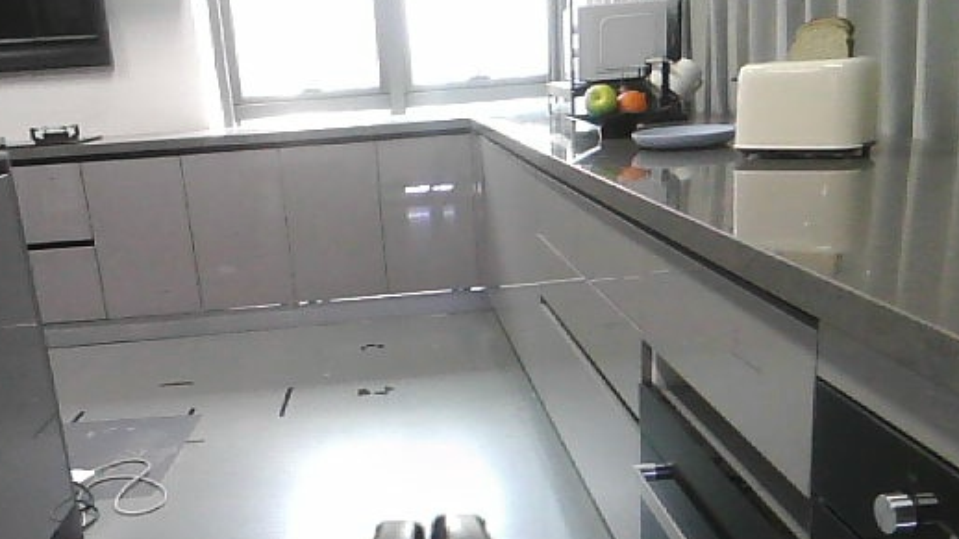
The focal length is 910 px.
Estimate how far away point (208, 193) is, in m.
3.764
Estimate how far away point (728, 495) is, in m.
1.121
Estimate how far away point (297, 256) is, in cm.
386.9
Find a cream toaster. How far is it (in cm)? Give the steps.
Pixel: (804, 100)
Edge pixels: (805, 62), (805, 150)
Span in pixels = 150 - 62 = 88 px
Real span: about 14.3 cm
Distance = focal length * real span / span in pixels = 910 * 14.3 / 88 = 147.9 cm
